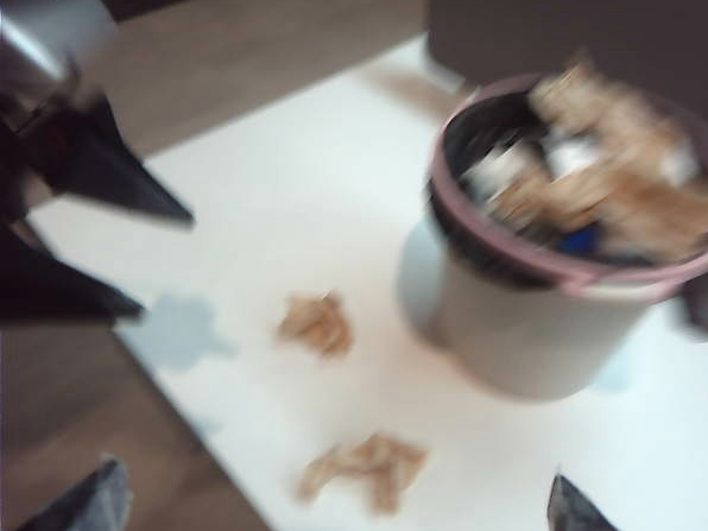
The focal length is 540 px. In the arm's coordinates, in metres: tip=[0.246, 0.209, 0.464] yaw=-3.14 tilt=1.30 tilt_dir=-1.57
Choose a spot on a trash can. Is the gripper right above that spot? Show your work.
Trash can: at (535, 317)
Where the gripper would land: below the image
Gap right in the image ≈ 0.126 m
Gap up in the image ≈ 0.239 m
Image right, in the arm's axes = (cos(yaw), sin(yaw)) = (cos(-3.14), sin(-3.14)) = (-1.000, -0.002)
Image up, in the arm's axes = (-sin(yaw), cos(yaw)) = (0.002, -1.000)
Move = gap right × image right + gap up × image up = 0.126 × (-1.000, -0.002) + 0.239 × (0.002, -1.000) = (-0.126, -0.239) m
Target = tip + move = (0.246, 0.209) + (-0.126, -0.239) = (0.120, -0.030) m
Length of the move = √((-0.126)² + (-0.239)²) = 0.270 m
Lined up (within 0.02 m)? 0.270 ≥ 0.02, so no
